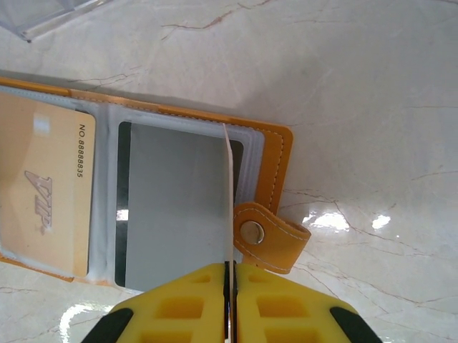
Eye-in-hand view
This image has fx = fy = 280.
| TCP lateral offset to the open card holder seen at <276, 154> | right 0.020 metres |
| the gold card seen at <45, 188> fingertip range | 0.104 metres |
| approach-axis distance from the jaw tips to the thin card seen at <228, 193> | 0.035 metres |
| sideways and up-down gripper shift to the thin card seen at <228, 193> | left 0.000 metres and up 0.012 metres |
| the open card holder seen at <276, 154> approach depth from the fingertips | 0.042 metres |
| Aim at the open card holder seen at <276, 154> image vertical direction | up |
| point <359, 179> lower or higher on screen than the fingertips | higher |
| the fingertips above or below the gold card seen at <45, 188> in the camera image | below |
